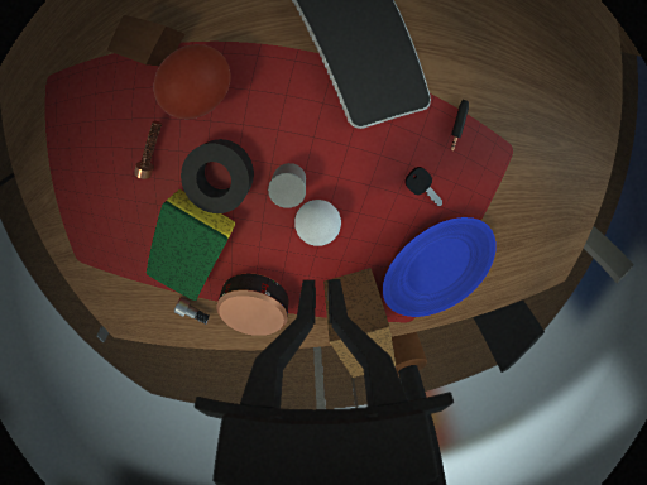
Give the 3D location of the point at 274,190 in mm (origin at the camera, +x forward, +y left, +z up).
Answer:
(168, 37, 40)

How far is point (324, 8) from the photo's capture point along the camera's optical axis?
10.5 cm

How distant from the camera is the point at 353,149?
181mm

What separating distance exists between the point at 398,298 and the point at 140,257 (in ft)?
1.108

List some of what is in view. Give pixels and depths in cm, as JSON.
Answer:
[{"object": "cylinder", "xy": [287, 186], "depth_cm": 16.7}, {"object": "key", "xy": [421, 183], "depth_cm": 19.8}, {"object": "box", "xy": [363, 313], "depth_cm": 21.1}, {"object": "sponge", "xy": [186, 245], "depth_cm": 18.6}, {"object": "can", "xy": [253, 305], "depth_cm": 23.2}, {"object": "ball", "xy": [317, 222], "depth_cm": 17.7}]

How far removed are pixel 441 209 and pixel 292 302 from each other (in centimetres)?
21.0

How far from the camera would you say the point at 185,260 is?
0.641 ft

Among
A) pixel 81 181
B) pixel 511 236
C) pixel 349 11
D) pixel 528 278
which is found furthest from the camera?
pixel 528 278

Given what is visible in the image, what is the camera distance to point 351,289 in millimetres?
240

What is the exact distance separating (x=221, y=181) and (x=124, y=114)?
0.129 m

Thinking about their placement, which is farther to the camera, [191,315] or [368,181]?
[191,315]

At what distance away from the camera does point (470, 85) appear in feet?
0.474

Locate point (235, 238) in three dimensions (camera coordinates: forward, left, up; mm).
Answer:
(224, 90, 5)

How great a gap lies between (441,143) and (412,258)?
12.8cm

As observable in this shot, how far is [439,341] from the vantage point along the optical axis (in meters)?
2.222

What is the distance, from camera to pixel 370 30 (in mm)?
117

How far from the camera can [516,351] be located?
0.828 meters
